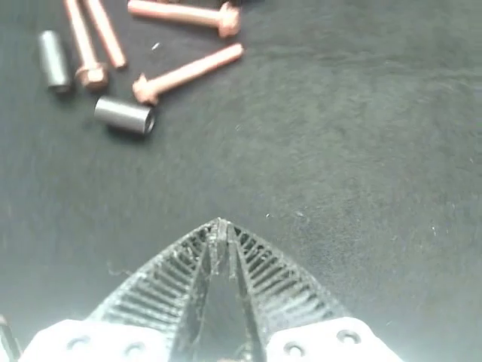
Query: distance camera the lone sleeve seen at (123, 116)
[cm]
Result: 22
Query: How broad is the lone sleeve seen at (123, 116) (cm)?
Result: 2
